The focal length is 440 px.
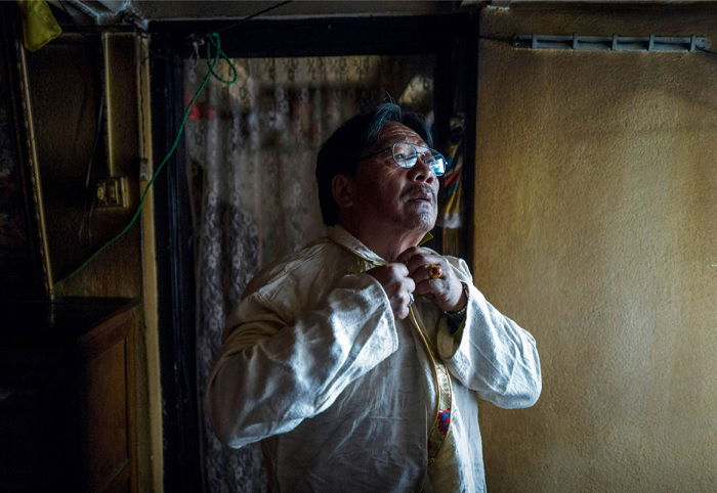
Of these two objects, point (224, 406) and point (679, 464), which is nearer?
point (224, 406)

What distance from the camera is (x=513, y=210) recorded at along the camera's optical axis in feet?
5.41

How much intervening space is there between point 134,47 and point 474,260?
1519 mm

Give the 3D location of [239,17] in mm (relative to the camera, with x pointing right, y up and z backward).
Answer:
(-463, 887, -1719)

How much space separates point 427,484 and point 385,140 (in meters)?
0.81

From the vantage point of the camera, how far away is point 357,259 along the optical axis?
108 centimetres

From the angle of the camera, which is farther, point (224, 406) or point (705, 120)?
point (705, 120)

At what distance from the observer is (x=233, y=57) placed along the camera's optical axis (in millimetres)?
1776

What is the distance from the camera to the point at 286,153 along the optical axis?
190 cm

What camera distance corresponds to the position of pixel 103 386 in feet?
5.06

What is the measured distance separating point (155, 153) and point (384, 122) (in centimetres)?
107

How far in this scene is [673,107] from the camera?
1.61 metres

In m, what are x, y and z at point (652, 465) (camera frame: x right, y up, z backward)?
(1.12, -0.84, -1.69)

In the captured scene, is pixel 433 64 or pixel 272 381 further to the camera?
pixel 433 64

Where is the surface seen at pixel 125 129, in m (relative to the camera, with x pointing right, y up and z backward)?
(-0.90, 0.46, -1.72)

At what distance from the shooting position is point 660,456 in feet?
5.53

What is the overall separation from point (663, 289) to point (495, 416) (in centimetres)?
79

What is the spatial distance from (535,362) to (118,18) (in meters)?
1.86

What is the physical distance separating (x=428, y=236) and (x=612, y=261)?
883 millimetres

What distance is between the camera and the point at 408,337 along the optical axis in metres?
1.05

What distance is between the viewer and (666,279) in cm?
165
